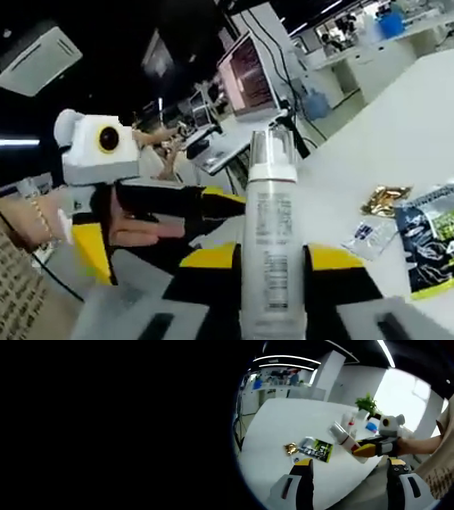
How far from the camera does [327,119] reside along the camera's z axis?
3214mm

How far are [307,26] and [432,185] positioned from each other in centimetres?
584.3

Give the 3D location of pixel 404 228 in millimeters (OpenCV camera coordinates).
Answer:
(211, 80, 229)

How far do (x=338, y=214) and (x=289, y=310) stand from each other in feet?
0.980

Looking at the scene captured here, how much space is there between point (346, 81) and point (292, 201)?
397.4 cm

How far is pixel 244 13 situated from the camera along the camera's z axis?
163.14 inches

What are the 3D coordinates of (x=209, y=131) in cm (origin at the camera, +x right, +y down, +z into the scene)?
(-10.9, -23.9, 148.4)

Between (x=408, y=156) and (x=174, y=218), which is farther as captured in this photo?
(x=408, y=156)

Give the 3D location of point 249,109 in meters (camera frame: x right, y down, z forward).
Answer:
(0.071, -0.195, 0.756)

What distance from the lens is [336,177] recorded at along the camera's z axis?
0.443 m

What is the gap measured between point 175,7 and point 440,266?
33.21 inches

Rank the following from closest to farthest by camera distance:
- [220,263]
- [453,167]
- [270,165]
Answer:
[220,263], [270,165], [453,167]

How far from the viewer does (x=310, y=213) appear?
40.1 cm

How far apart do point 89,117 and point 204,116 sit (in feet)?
4.648

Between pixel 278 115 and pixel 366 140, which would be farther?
pixel 278 115

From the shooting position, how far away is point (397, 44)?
1.776 meters

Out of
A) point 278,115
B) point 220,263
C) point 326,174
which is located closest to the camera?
point 220,263

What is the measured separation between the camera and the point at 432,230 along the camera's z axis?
19.1 centimetres

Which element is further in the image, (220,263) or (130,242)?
(130,242)

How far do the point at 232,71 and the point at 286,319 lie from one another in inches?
30.47

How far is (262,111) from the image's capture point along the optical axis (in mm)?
675

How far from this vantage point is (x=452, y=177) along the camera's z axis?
0.221m

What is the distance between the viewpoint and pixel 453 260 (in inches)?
5.65
